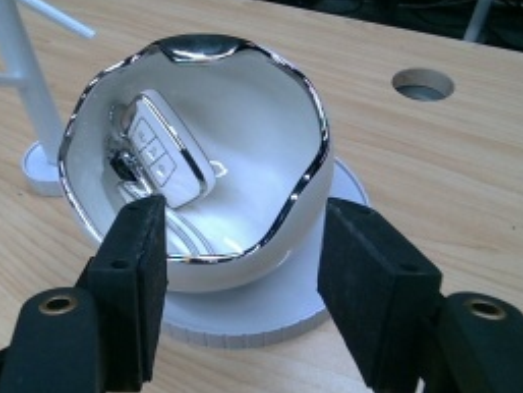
Operator: Figure out the length of the white car key fob. Reply in plain English.
Robot: The overall length of the white car key fob works out to 6.4 centimeters.
Operator: Between the white car key fob at (169, 151) and the white bowl at (235, 98), how far is it? Reply in plain English.
Robot: The actual distance between the white bowl at (235, 98) and the white car key fob at (169, 151) is close to 5.0 centimeters.
